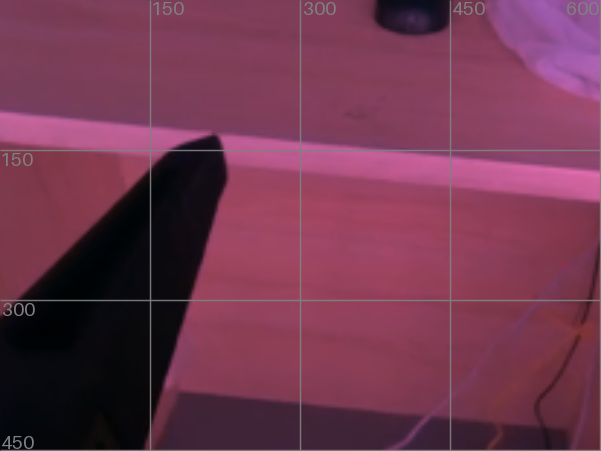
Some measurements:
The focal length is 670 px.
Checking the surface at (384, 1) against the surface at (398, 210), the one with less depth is the surface at (384, 1).
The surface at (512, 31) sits 394 millimeters from the camera.
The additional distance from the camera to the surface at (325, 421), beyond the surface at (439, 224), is 315 millimeters.
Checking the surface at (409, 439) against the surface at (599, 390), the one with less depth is the surface at (599, 390).
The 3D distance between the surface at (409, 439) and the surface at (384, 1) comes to 929 millimeters.
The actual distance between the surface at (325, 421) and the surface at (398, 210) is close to 495 millimeters.
